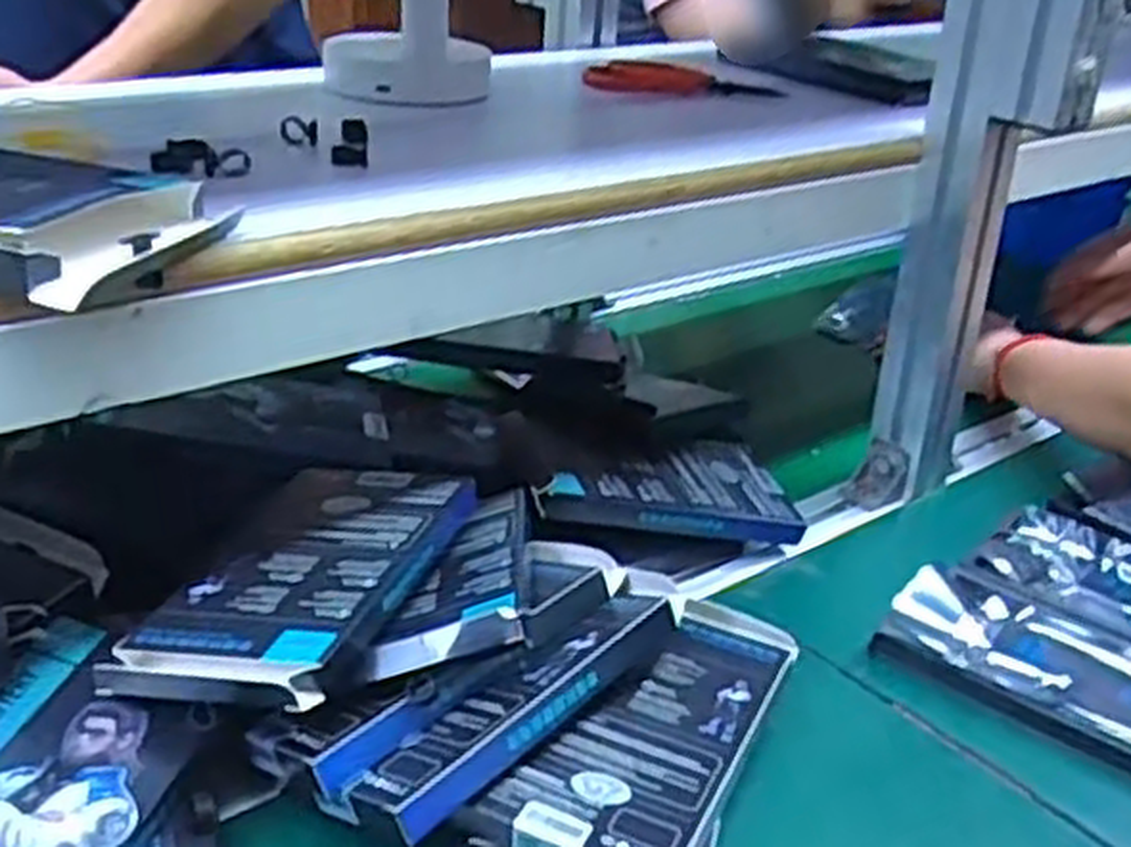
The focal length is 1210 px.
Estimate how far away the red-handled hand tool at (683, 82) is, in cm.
79.6
